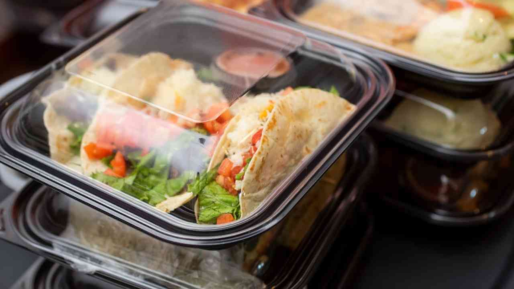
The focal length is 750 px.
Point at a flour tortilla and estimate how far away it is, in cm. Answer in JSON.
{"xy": [284, 141], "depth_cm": 47.9}
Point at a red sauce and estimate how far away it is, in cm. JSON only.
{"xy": [253, 63], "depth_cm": 53.7}
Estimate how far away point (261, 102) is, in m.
0.500
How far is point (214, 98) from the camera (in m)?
0.497
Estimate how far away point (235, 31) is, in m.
0.572
